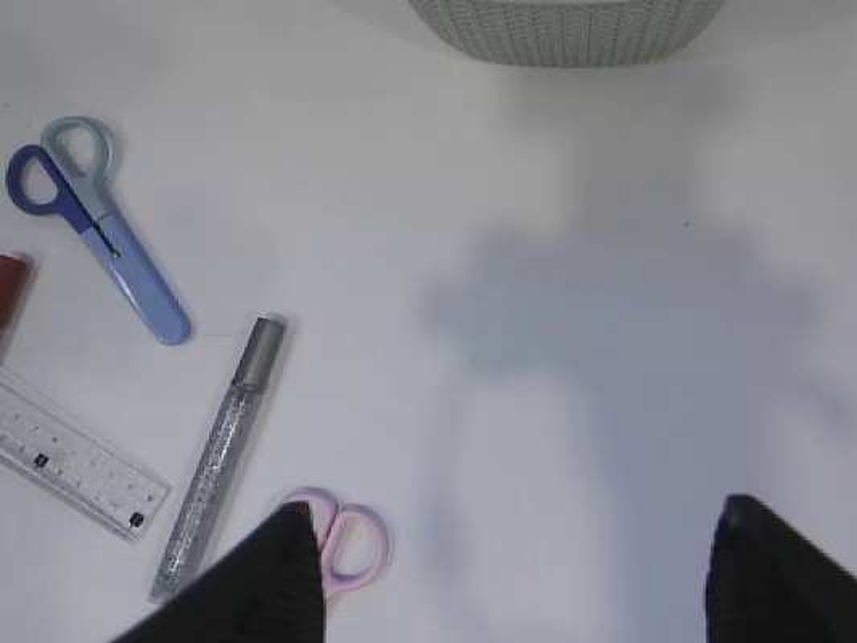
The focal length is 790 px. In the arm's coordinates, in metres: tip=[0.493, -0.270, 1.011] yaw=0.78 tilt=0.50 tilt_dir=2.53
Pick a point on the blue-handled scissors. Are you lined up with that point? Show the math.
Blue-handled scissors: at (84, 201)
Where the gripper would land: (548, 444)
Gap right in the picture ≈ -0.215 m
Gap up in the picture ≈ 0.113 m
Picture right, in the arm's axes = (cos(yaw), sin(yaw)) = (cos(0.78), sin(0.78)) = (0.711, 0.703)
Picture up, in the arm's axes = (-sin(yaw), cos(yaw)) = (-0.703, 0.711)
Move = gap right * picture right + gap up * picture up = -0.215 * (0.711, 0.703) + 0.113 * (-0.703, 0.711) = (-0.232, -0.071) m
Goal = tip + move = (0.493, -0.270) + (-0.232, -0.071) = (0.261, -0.341) m
Length of the move = sqrt((-0.232)^2 + (-0.071)^2) = 0.243 m
Lined up (within 0.02 m)? 0.243 >= 0.02, so no
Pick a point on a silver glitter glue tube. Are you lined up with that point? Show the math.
Silver glitter glue tube: at (237, 413)
Where the gripper would land: (548, 444)
Gap right in the picture ≈ -0.137 m
Gap up in the picture ≈ 0.014 m
Picture right, in the arm's axes = (cos(yaw), sin(yaw)) = (cos(0.78), sin(0.78)) = (0.711, 0.703)
Picture up, in the arm's axes = (-sin(yaw), cos(yaw)) = (-0.703, 0.711)
Move = gap right * picture right + gap up * picture up = -0.137 * (0.711, 0.703) + 0.014 * (-0.703, 0.711) = (-0.107, -0.086) m
Goal = tip + move = (0.493, -0.270) + (-0.107, -0.086) = (0.386, -0.356) m
Length of the move = sqrt((-0.107)^2 + (-0.086)^2) = 0.137 m
Lined up (within 0.02 m)? 0.137 >= 0.02, so no
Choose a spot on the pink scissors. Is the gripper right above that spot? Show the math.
Pink scissors: at (333, 518)
Where the gripper would land: (548, 444)
Gap right in the picture ≈ -0.095 m
Gap up in the picture ≈ -0.032 m
Picture right, in the arm's axes = (cos(yaw), sin(yaw)) = (cos(0.78), sin(0.78)) = (0.711, 0.703)
Picture up, in the arm's axes = (-sin(yaw), cos(yaw)) = (-0.703, 0.711)
Move = gap right * picture right + gap up * picture up = -0.095 * (0.711, 0.703) + (-0.032) * (-0.703, 0.711) = (-0.045, -0.090) m
Goal = tip + move = (0.493, -0.270) + (-0.045, -0.090) = (0.448, -0.360) m
Length of the move = sqrt((-0.045)^2 + (-0.090)^2) = 0.101 m
Lined up (within 0.02 m)? 0.101 >= 0.02, so no
